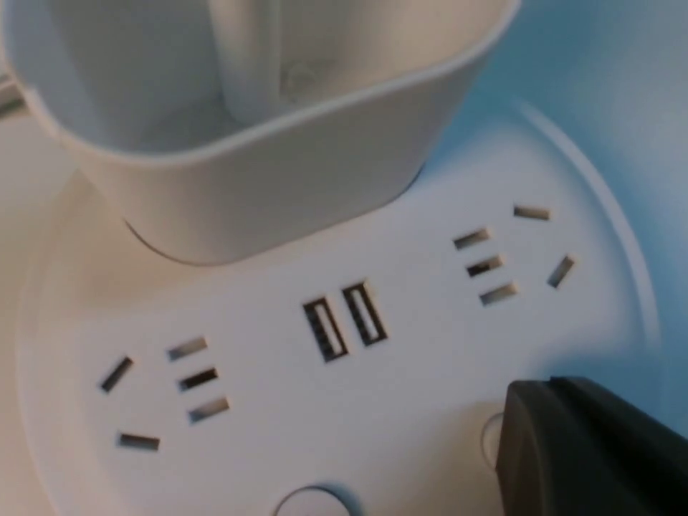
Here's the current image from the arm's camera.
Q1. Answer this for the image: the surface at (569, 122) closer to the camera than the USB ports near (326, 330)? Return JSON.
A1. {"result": false}

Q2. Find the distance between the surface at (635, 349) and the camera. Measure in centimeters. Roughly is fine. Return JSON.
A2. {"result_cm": 15}

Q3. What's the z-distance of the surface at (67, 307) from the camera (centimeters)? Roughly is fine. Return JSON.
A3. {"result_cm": 14}

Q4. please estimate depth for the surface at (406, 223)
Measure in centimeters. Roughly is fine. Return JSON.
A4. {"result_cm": 15}

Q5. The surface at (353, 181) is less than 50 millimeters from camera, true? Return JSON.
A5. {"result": false}

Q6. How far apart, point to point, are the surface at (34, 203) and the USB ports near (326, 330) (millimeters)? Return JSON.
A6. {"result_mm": 92}

